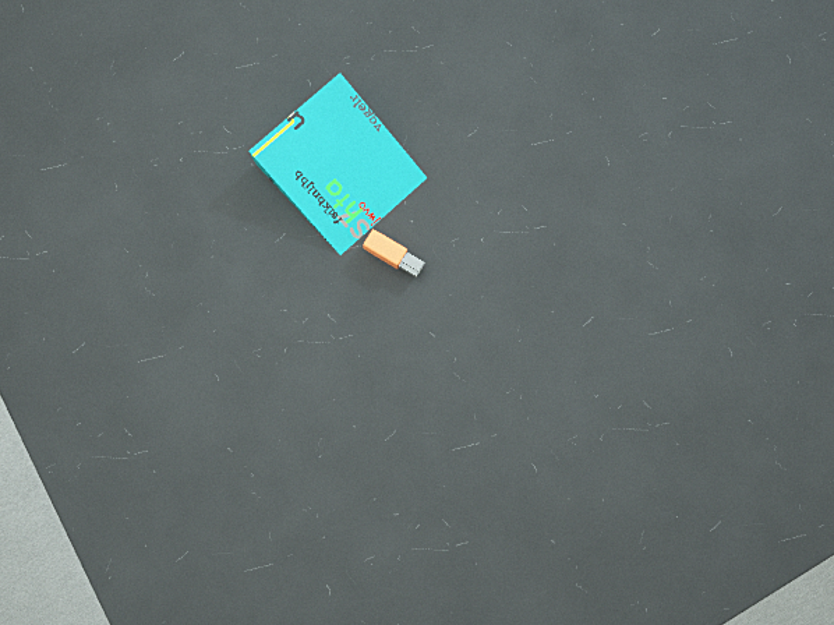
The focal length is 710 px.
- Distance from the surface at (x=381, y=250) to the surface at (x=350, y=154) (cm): 7.5 cm
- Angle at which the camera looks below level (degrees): 82 degrees
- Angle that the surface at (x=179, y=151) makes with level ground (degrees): 0 degrees
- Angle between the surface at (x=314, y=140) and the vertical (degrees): 73 degrees
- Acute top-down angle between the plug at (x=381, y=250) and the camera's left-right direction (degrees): 31 degrees
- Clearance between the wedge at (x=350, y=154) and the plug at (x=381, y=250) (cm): 0.5 cm
